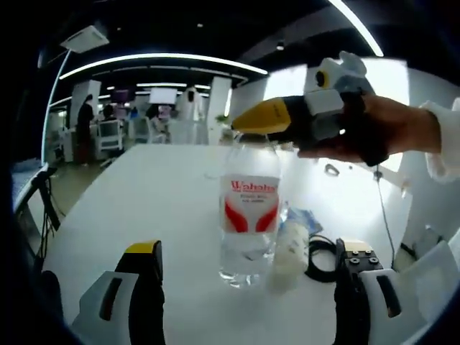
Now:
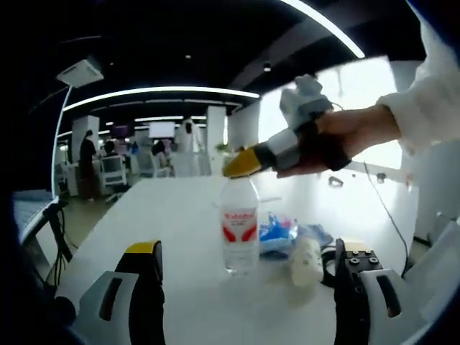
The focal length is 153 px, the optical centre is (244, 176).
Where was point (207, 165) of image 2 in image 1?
[204, 135]
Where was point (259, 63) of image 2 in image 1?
[273, 41]
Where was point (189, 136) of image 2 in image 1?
[190, 104]
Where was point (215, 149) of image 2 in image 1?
[215, 120]
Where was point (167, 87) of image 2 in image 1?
[173, 54]
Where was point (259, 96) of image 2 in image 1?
[268, 73]
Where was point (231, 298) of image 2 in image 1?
[211, 277]
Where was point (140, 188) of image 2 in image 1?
[134, 153]
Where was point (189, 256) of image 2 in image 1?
[174, 228]
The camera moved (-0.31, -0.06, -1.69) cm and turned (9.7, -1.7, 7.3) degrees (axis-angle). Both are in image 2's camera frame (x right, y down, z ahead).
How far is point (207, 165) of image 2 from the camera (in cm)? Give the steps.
Same point in image 1: (204, 135)
Lens distortion: small
Corrected for the turn = (204, 135) rotated by (-9.7, 1.7, -7.3) degrees = (207, 167)
Shift in y = 167 - 165 = 2 px, too small to triangulate
Depth ~ 176.9 cm
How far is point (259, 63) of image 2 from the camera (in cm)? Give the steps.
Same point in image 1: (273, 41)
Lens distortion: too large to triangulate
Depth ~ 266.5 cm
